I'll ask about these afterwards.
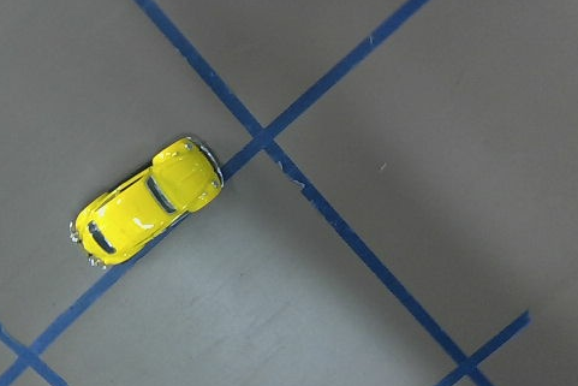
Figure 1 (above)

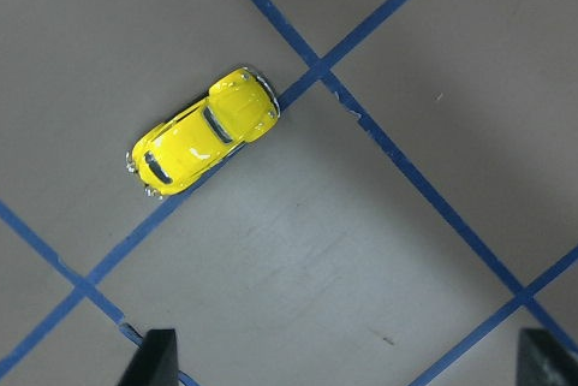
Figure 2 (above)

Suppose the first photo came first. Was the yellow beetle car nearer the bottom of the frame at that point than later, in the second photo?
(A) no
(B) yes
B

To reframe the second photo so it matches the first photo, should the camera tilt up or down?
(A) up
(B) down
A

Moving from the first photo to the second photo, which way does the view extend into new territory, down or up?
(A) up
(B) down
B

